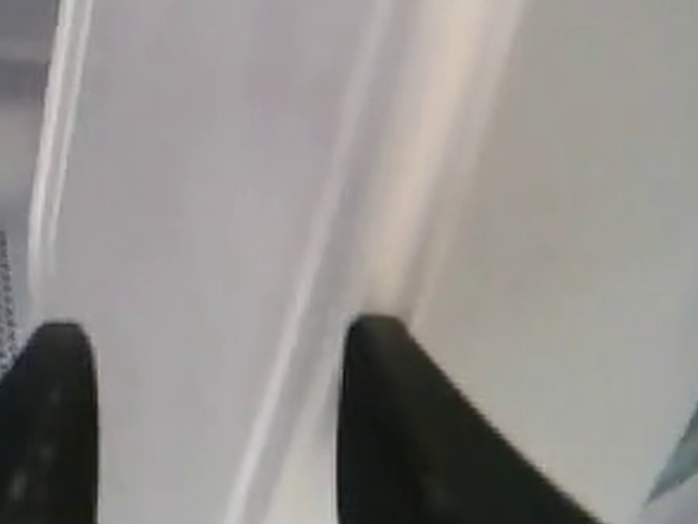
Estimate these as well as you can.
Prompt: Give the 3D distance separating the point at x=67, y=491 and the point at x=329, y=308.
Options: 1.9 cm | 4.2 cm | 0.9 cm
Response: 4.2 cm

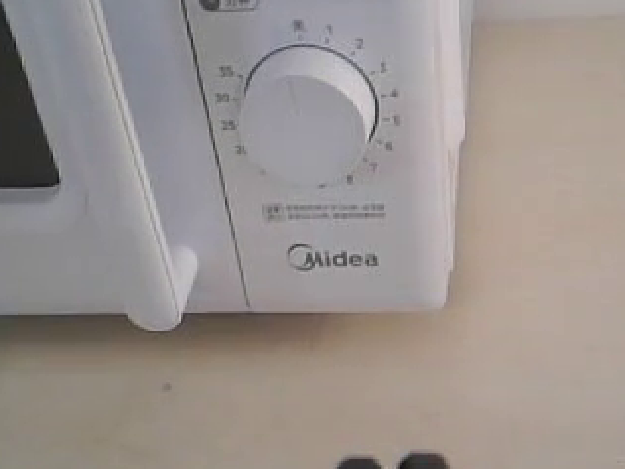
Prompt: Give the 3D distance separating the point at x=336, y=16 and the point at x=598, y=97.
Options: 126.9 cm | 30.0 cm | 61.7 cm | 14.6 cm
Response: 30.0 cm

